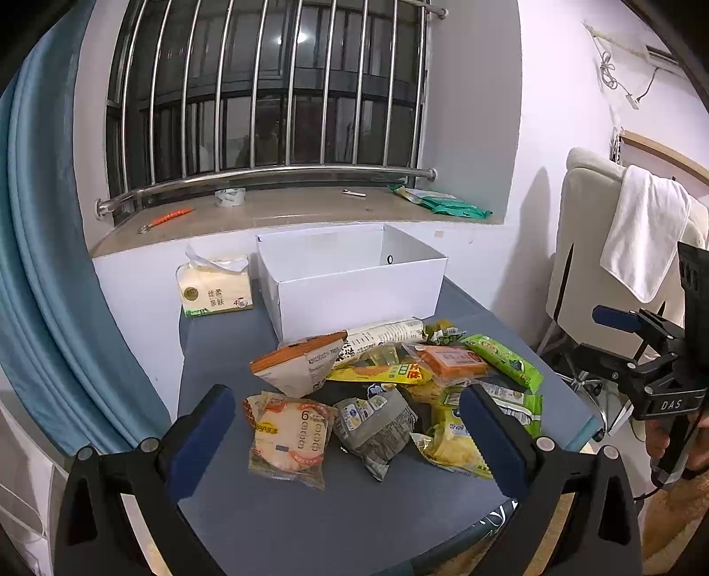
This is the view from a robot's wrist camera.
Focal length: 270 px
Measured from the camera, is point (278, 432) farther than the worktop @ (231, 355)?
nope
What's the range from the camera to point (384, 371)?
309mm
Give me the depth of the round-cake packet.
242mm
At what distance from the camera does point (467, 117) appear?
761mm
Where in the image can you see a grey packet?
(372, 426)
